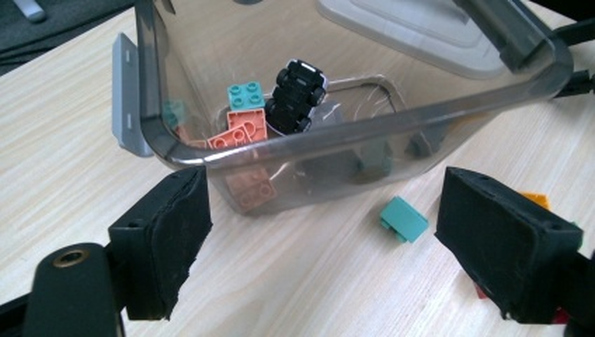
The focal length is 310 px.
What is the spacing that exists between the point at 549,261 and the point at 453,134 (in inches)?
6.30

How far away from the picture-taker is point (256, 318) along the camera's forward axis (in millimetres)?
222

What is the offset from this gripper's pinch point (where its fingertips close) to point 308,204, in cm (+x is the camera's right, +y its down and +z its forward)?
(0.0, 2.3, 14.4)

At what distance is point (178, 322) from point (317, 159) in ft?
0.516

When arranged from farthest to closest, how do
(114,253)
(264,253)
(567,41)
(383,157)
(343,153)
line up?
(567,41), (264,253), (383,157), (343,153), (114,253)

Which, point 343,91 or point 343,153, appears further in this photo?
point 343,91

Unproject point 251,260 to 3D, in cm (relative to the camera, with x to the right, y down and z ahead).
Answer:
(-3.6, 7.3, 24.1)

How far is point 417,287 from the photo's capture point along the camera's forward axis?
235mm

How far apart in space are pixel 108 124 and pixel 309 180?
0.219 metres

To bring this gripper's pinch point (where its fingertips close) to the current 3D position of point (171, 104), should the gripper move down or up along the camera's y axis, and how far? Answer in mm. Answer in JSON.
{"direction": "up", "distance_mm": 44}

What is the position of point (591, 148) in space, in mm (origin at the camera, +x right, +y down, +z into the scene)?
(291, -20, 299)

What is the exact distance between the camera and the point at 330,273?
0.238 metres

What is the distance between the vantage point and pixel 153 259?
0.217 feet

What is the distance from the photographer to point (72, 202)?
0.850 feet

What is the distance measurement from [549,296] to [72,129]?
1.189 ft

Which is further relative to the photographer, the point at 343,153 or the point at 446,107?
the point at 343,153

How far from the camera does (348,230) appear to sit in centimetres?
25.4

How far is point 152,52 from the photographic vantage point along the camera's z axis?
6.73 inches

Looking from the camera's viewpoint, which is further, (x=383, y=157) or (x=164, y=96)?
(x=383, y=157)

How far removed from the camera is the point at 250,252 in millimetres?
244

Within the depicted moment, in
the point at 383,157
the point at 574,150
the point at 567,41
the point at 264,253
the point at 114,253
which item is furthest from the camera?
the point at 567,41

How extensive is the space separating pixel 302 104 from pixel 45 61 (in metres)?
0.300

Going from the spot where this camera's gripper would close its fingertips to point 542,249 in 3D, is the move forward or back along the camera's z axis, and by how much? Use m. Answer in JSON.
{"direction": "back", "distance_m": 0.052}

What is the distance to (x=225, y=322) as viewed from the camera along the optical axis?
22.0cm

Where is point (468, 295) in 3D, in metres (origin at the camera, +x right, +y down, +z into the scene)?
(0.132, 0.098, 0.233)

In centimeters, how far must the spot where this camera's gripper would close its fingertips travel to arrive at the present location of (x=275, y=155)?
3.5

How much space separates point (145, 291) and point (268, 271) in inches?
7.02
